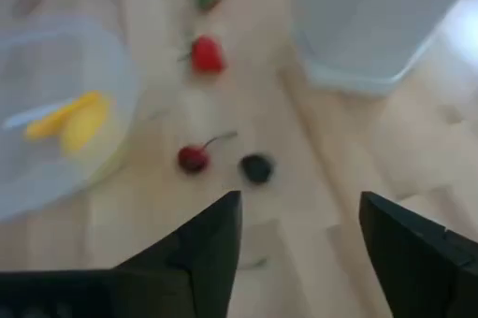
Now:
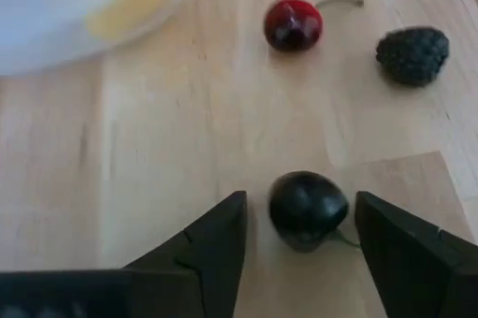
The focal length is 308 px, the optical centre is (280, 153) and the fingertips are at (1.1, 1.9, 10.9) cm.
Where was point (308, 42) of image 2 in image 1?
[202, 166]
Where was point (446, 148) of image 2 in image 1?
[279, 215]
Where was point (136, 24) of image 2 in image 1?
[103, 172]
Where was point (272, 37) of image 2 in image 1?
[183, 166]
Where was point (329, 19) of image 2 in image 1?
[216, 148]
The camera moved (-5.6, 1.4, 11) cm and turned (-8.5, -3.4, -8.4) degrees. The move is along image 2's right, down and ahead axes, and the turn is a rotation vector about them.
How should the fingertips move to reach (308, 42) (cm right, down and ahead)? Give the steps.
Same point in image 1: (202, 166)
Lens distortion: small
Corrected for the turn = (202, 166) rotated by (8.5, 3.4, 8.4) degrees = (223, 110)
Disparity in x = 223 - 308 = -85 px
Pixels from centre = 223 - 280 = -57 px
Depth = (focal length * move right - pixels from centre * move ahead) / disparity = (308 * (-5.6) - (-57) * 11) / (-85) = (-1724.8 - (-627)) / (-85) = -1097.8 / (-85) = 12.9 cm
Right of the camera = (x - centre x) * depth / focal length = (308 - 280) * 12.9 / 308 = 1.2 cm
Down from the camera = (y - centre y) * depth / focal length = (42 - 153) * 12.9 / 308 = -4.6 cm
Offset = (right, down, depth) - fingertips = (1.2, -4.6, 12.9) - (1.1, 1.9, 10.9) = (0.1, -6.5, 2.0) cm
If I closed now, would that point be between the fingertips? no
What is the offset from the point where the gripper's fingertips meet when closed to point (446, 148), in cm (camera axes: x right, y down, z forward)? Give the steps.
Same point in image 1: (279, 215)
Lens distortion: small
Corrected for the turn = (279, 215) rotated by (8.5, 3.4, 8.4) degrees = (292, 169)
Disparity in x = 292 - 446 = -154 px
Pixels from centre = 292 - 280 = 12 px
Depth = (focal length * move right - pixels from centre * move ahead) / disparity = (308 * (-5.6) - 12 * 11) / (-154) = (-1724.8 - 132) / (-154) = -1856.8 / (-154) = 12.1 cm
Right of the camera = (x - centre x) * depth / focal length = (446 - 280) * 12.1 / 308 = 6.5 cm
Down from the camera = (y - centre y) * depth / focal length = (148 - 153) * 12.1 / 308 = -0.2 cm
Offset = (right, down, depth) - fingertips = (6.5, -0.2, 12.1) - (1.1, 1.9, 10.9) = (5.4, -2.1, 1.2) cm
If I closed now, would that point be between the fingertips? no
